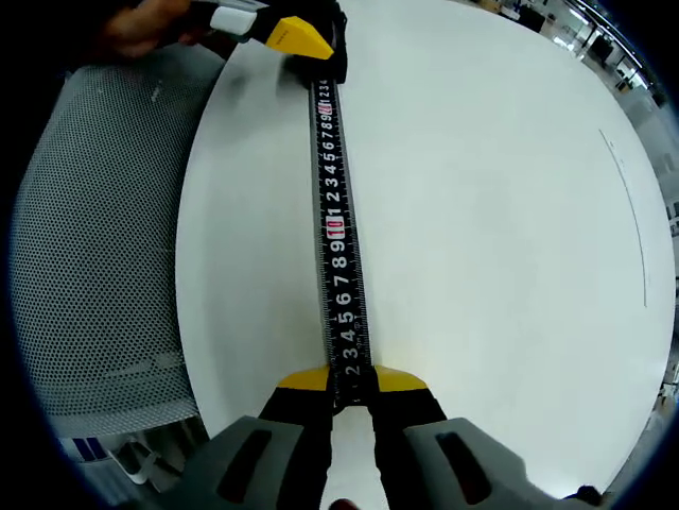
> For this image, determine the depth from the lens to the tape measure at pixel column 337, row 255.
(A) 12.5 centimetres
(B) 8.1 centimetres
A
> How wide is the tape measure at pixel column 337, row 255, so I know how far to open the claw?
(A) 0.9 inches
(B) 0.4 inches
A
